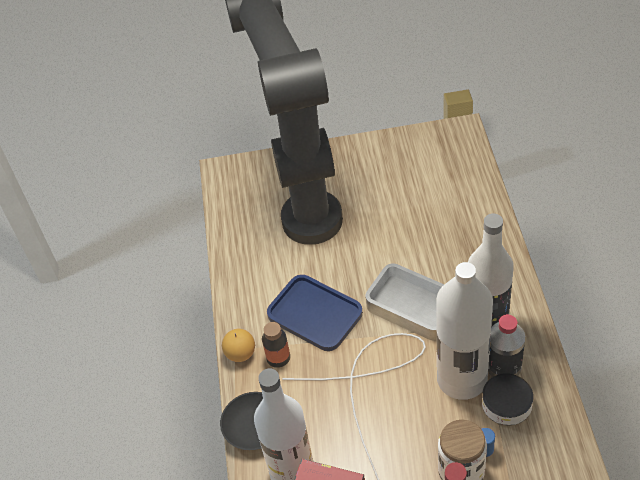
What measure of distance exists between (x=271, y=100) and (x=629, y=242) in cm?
175.8

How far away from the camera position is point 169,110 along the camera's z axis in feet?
11.86

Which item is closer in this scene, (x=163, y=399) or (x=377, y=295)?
(x=377, y=295)

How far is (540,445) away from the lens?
1.65 m

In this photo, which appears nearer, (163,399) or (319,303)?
(319,303)

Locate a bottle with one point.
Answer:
(463, 334)

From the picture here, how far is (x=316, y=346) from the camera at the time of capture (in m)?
1.81

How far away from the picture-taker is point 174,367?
291.3 cm

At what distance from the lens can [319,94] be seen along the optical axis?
1650 mm

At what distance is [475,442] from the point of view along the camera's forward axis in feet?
5.07

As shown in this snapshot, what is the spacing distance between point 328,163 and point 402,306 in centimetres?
29.8

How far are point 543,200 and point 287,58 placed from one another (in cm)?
172.6

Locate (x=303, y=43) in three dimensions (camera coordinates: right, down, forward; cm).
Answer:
(-6.3, -74.6, 378.3)

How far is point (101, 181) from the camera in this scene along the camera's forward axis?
11.220ft

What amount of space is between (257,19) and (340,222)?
429 mm

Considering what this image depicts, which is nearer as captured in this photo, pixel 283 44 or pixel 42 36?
pixel 283 44

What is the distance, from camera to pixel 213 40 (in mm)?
3843

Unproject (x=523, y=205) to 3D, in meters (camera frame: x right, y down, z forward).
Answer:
(0.649, -0.110, 3.178)
